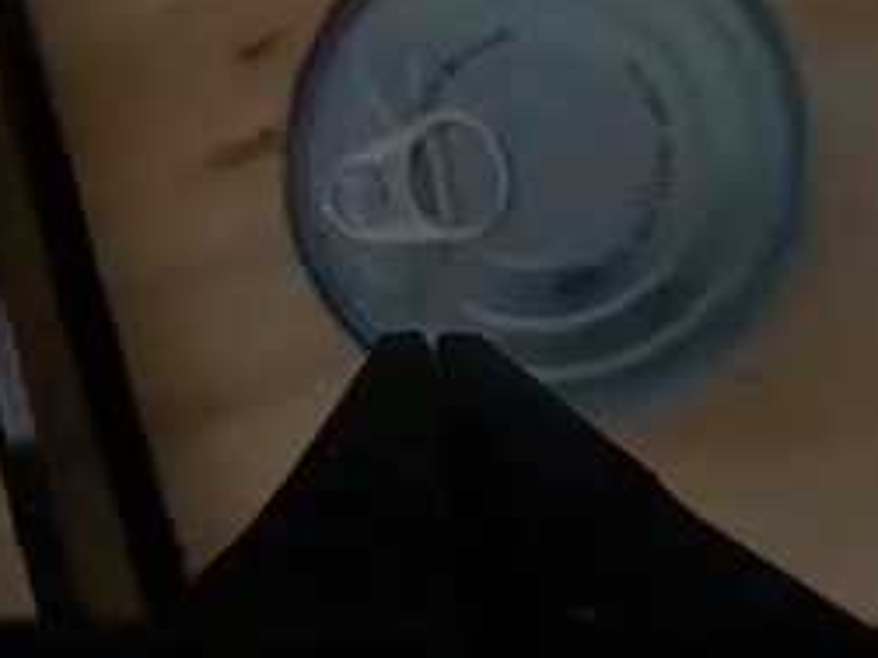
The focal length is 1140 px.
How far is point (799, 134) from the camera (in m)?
0.172
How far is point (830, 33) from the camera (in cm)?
19.4
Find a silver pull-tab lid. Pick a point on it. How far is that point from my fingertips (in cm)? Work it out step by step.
Where the fingertips would meet: at (430, 367), depth ~ 10.9 cm
Silver pull-tab lid: at (550, 187), depth ~ 18.2 cm
Forward = object depth - fingertip depth = 18.2 - 10.9 = 7.3 cm
Right of the fingertips ~ 2.6 cm
Down from the fingertips ~ -1.6 cm
Distance = sqrt(forward**2 + right**2 + down**2) = sqrt(7.3**2 + 2.6**2 + (-1.6)**2) = 7.9 cm
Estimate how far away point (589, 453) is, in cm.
7.6
